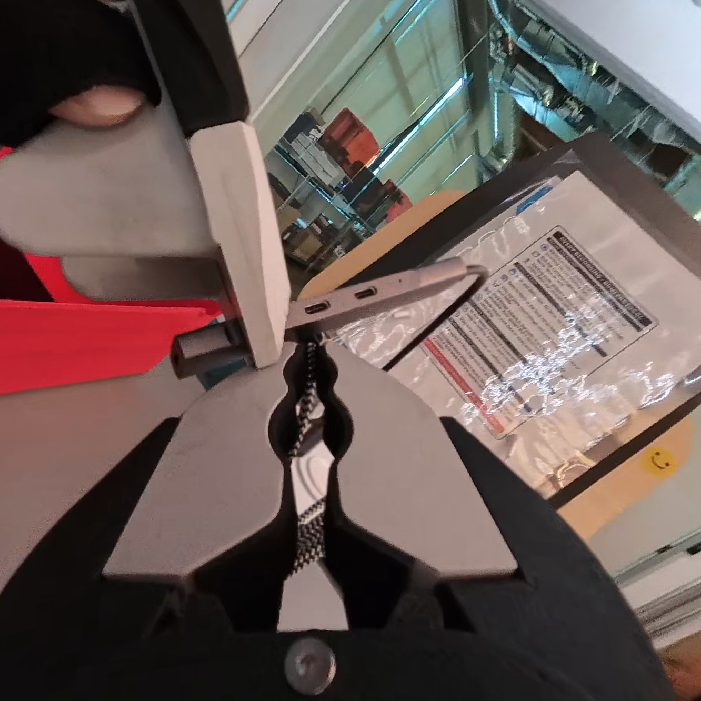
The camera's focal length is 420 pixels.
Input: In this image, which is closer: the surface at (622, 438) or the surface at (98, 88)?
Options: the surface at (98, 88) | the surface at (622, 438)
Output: the surface at (98, 88)
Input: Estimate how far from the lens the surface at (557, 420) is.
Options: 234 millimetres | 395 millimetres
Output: 395 millimetres
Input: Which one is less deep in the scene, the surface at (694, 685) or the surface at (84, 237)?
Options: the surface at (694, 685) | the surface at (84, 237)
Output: the surface at (84, 237)
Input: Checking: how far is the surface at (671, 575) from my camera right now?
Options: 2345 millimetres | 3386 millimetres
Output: 3386 millimetres
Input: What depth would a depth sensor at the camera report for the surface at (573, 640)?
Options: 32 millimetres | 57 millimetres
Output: 57 millimetres
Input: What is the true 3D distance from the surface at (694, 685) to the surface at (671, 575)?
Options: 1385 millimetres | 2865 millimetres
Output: 1385 millimetres
